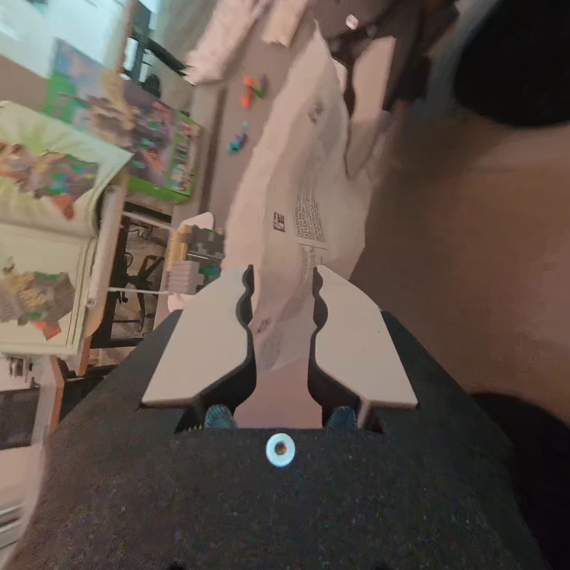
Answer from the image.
Depth of the spot at pixel (210, 393) from the viewer? [inches] Number only. 2.5
From the camera's viewpoint, is the spot at pixel (443, 172) closer in than the spot at pixel (49, 58)? yes
Which is at less depth: the spot at pixel (173, 200) or the spot at pixel (253, 373)? spot at pixel (253, 373)
